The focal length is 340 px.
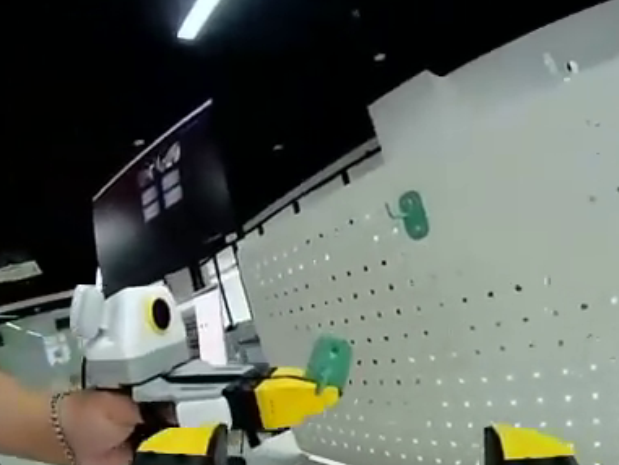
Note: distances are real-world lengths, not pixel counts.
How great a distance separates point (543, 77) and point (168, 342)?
290.9cm

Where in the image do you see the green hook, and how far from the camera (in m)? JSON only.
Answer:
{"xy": [328, 361], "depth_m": 0.192}

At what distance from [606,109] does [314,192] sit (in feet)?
13.804

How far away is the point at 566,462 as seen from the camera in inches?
2.12

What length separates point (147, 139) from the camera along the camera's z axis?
116.74 inches

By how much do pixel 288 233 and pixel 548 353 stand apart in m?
0.339

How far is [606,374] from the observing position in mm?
174

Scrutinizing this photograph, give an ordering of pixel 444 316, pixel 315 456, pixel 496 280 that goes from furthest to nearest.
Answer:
1. pixel 315 456
2. pixel 444 316
3. pixel 496 280

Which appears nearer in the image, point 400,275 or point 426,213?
point 426,213

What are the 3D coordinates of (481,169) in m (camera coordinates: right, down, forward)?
(0.139, -0.054, 0.254)

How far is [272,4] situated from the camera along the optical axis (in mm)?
2090

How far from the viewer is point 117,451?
18.5cm

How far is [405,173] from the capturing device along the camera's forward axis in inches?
12.26

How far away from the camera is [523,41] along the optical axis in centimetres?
209.2

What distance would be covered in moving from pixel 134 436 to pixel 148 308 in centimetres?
9.7

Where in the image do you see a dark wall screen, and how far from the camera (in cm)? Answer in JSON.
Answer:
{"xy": [160, 204], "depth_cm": 83.3}

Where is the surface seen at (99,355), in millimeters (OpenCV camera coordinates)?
(-146, 78, 192)

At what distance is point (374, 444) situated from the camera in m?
0.374
